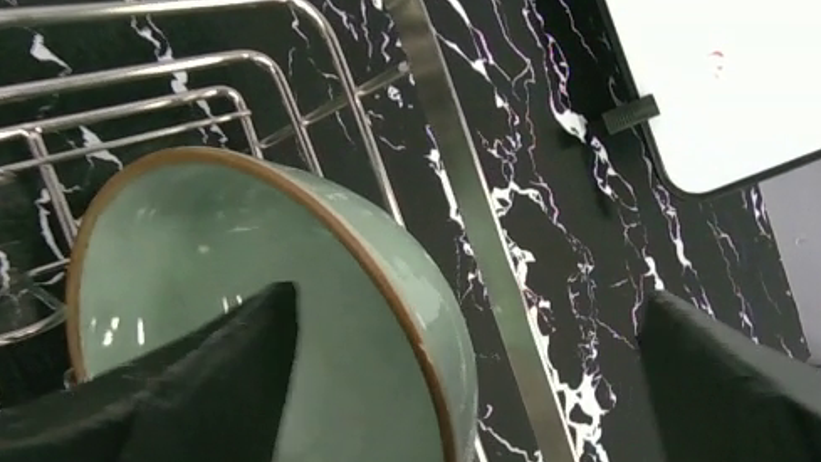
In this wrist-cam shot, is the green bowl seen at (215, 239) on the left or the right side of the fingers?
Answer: Left.
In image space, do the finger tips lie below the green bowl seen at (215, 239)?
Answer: Yes.
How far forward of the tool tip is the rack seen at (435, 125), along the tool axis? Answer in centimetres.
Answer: 5.4cm.
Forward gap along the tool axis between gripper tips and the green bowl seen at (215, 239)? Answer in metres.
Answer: 0.024m.
